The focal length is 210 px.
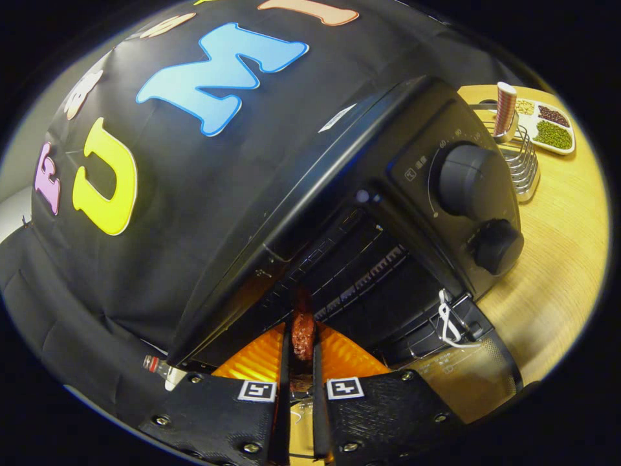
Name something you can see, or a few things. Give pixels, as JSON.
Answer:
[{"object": "oven", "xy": [334, 194]}, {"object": "metal wire rack stand", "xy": [518, 161]}, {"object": "door", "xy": [463, 362]}, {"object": "table", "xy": [560, 239]}]

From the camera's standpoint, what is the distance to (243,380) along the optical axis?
5.8 centimetres

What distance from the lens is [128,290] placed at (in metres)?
0.446

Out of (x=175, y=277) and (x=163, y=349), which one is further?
(x=163, y=349)

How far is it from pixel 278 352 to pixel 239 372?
0.026 m

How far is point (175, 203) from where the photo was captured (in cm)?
36.6

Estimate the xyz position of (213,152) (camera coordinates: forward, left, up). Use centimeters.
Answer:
(33.8, 18.3, 17.7)

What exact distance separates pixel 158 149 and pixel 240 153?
19.1 centimetres

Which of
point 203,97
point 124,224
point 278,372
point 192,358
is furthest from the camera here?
point 124,224

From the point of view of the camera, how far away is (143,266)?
0.419 m

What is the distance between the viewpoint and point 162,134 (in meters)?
0.303

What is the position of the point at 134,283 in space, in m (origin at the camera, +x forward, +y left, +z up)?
(0.438, 0.526, -0.171)

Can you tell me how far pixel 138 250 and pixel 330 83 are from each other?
62.3cm

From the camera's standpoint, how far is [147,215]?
1.196 feet

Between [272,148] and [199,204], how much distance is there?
192mm

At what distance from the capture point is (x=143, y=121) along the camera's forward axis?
0.916 ft

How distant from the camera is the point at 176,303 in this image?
0.485m
